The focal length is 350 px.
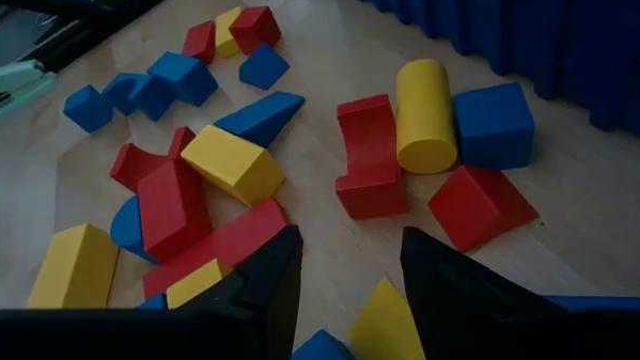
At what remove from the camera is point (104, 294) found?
21.4cm

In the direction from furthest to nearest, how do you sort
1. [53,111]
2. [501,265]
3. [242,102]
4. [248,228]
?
[53,111], [242,102], [248,228], [501,265]

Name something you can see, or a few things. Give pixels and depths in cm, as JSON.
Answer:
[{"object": "yellow cylinder", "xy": [424, 111], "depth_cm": 17.5}]

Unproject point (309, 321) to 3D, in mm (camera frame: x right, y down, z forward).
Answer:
(-5, 68, 166)

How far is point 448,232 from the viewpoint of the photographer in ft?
0.541

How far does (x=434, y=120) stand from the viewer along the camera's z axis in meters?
0.171

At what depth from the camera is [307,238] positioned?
193mm

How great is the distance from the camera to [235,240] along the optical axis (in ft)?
0.621

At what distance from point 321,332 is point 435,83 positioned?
5.38 inches

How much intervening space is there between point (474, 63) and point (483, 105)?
74 millimetres

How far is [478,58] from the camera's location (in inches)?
8.88

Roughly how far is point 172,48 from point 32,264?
0.265m

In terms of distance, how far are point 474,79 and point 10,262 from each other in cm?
37.8

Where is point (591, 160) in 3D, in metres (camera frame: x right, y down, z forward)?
(0.128, -0.009, 0.163)

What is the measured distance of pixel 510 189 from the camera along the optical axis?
164 mm

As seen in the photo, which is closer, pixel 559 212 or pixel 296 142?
pixel 559 212

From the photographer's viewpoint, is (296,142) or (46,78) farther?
(46,78)

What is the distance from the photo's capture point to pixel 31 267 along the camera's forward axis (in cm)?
26.2
